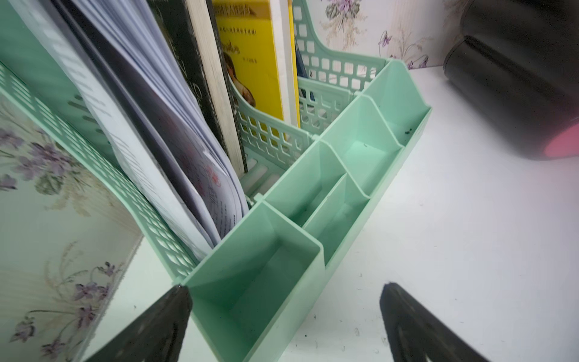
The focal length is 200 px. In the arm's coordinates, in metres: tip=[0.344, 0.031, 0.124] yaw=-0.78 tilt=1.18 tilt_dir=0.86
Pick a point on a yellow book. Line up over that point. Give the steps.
Yellow book: pixel (251, 62)
Going straight down, the gripper lands at: (297, 312)
Gap right in the image ≈ -0.043 m
Gap up in the image ≈ 0.242 m
Image right, in the arm's axes = (cos(yaw), sin(yaw)) = (cos(-0.78), sin(-0.78)) = (0.711, -0.703)
Image up, in the arm's axes = (-sin(yaw), cos(yaw)) = (0.703, 0.711)
Move = gap right × image right + gap up × image up = -0.043 × (0.711, -0.703) + 0.242 × (0.703, 0.711) = (0.140, 0.202) m
Target = tip + move = (0.344, 0.031) + (0.140, 0.202) = (0.484, 0.233) m
Distance to move = √(0.140² + 0.202²) = 0.246 m
Lined up before moving (within 0.02 m)? 0.246 ≥ 0.02, so no
